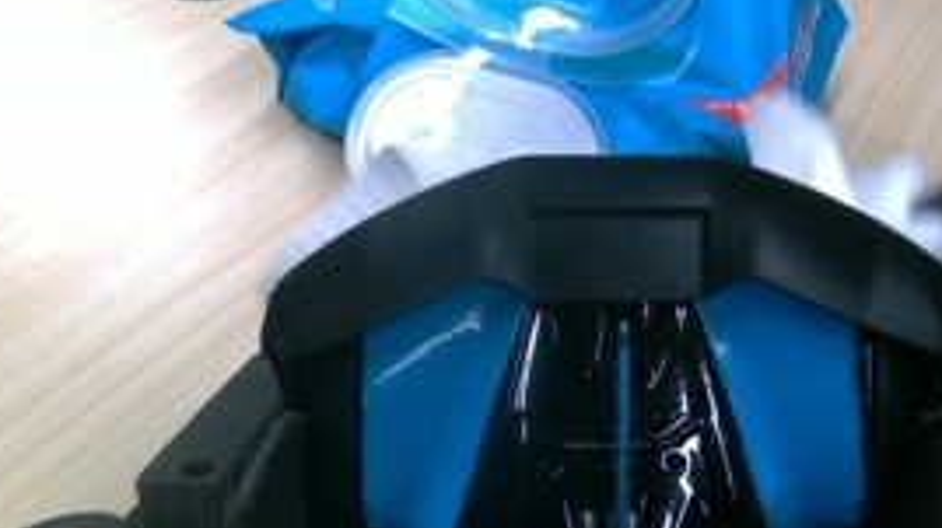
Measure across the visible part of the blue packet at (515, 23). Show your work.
Physical span ≈ 22.1 cm
Edge pixels: (258, 8), (838, 42)
Span in pixels = √((838 - 258)² + (42 - 8)²) = 581 px
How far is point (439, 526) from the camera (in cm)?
7.7
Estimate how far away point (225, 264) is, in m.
0.255
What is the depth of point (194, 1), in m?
0.340
